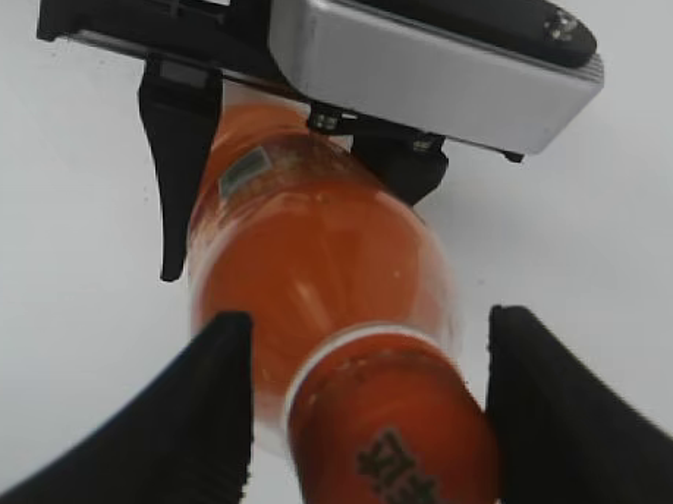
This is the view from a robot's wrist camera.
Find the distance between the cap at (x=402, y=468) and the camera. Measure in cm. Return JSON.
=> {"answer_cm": 9.0}
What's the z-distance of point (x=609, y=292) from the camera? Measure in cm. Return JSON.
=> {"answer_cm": 36.2}
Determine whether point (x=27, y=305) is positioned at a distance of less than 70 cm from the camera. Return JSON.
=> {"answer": true}
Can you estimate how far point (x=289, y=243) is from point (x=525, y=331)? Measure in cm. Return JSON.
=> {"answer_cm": 4.4}
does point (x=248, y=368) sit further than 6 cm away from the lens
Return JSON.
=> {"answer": true}
